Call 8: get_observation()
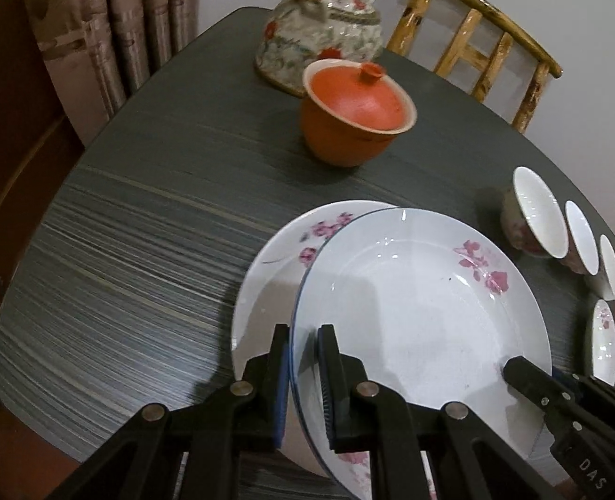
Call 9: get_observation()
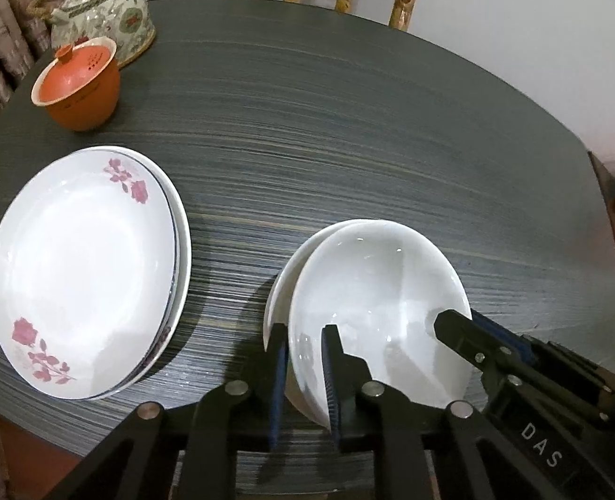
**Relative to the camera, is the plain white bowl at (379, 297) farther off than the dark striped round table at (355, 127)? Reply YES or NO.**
NO

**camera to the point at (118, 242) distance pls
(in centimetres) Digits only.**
18.1

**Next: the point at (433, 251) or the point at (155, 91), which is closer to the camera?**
point at (433, 251)

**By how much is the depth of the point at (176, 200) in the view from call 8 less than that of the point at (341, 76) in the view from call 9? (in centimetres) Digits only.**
9.2

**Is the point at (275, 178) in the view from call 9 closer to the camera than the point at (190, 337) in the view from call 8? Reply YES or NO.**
NO

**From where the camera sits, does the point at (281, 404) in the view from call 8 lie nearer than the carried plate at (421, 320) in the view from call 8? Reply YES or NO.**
YES

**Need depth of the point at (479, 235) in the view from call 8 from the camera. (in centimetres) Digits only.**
16.5

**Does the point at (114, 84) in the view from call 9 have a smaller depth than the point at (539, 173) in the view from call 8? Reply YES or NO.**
YES

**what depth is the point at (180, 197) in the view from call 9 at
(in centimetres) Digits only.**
21.4

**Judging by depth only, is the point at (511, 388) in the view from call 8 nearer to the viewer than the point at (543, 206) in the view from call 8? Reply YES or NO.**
YES

